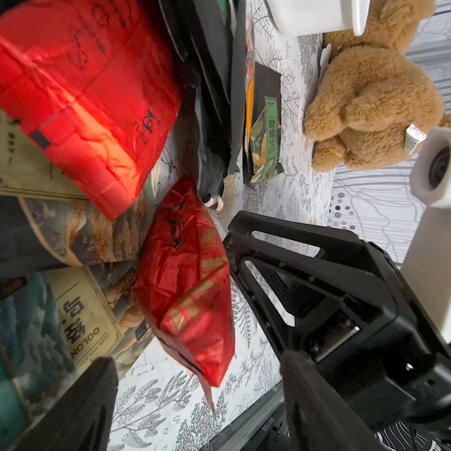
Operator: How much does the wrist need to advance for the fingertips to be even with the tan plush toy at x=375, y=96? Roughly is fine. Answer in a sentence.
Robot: The gripper's remaining advance to be level with the tan plush toy at x=375, y=96 is 28 cm.
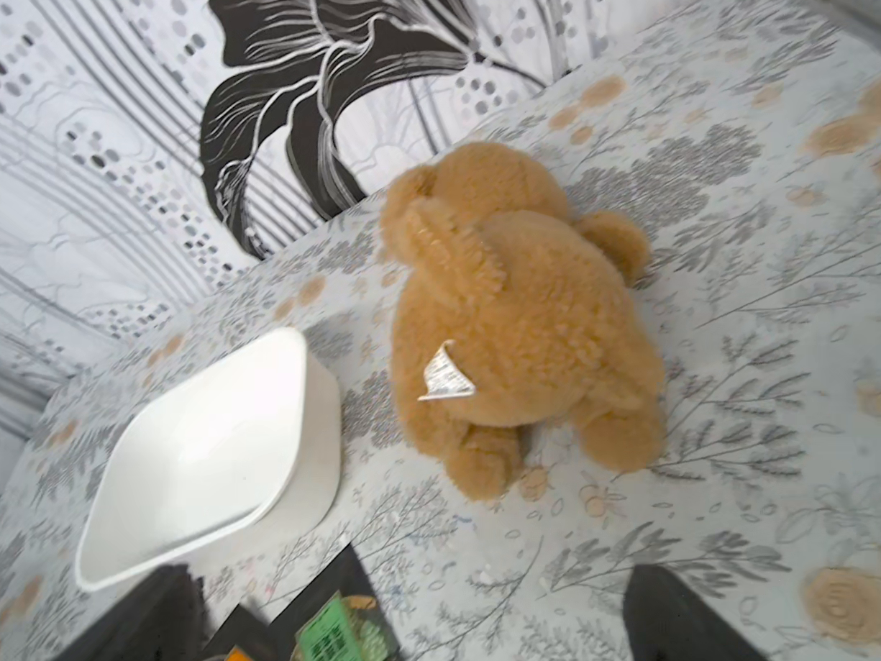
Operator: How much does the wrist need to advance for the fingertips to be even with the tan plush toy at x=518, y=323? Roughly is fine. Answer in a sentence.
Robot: The gripper's remaining advance to be level with the tan plush toy at x=518, y=323 is 13 cm.
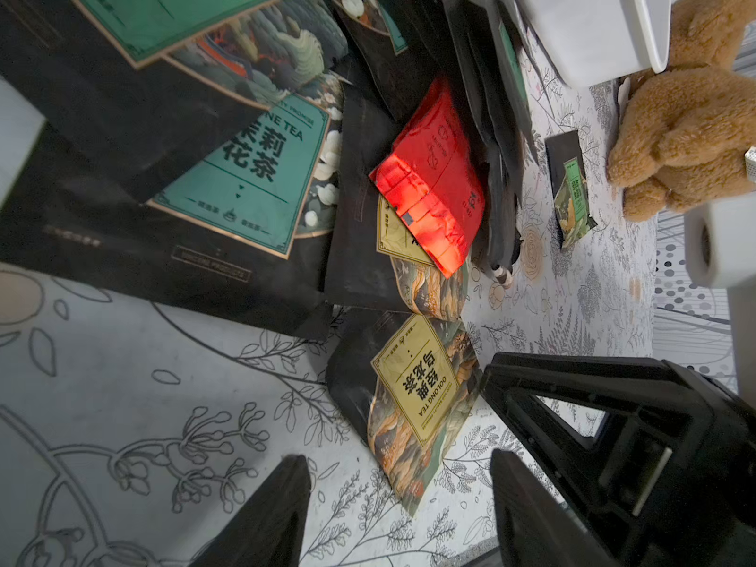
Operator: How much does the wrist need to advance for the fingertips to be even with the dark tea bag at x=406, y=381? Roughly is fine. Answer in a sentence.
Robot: The gripper's remaining advance to be level with the dark tea bag at x=406, y=381 is 5 cm.
